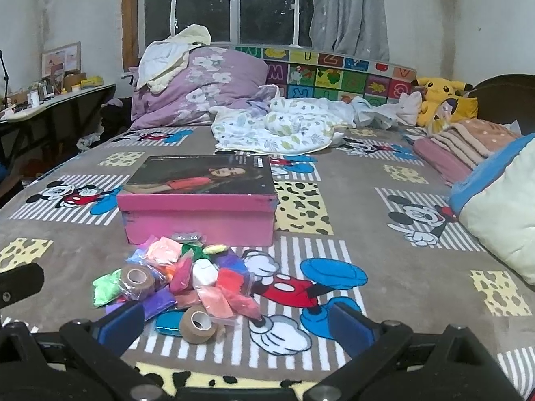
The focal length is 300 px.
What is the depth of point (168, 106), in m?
1.41
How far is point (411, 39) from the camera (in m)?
1.48
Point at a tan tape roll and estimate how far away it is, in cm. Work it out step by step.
Pixel: (197, 327)
Edges: (186, 310), (206, 341)
Size in pixels = √((206 - 186)² + (341 - 310)²) = 37 px
Actual size ≈ 4.9 cm
Distance = focal length · actual size / size in pixels = 300 · 4.9 / 37 = 39.7 cm
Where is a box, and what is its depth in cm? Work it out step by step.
Pixel: (222, 197)
Edges: (117, 198), (276, 201)
Size in pixels = √((276 - 117)² + (201 - 198)²) = 159 px
Actual size ≈ 28.9 cm
Distance = focal length · actual size / size in pixels = 300 · 28.9 / 159 = 54.5 cm
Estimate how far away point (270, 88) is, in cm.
145.5
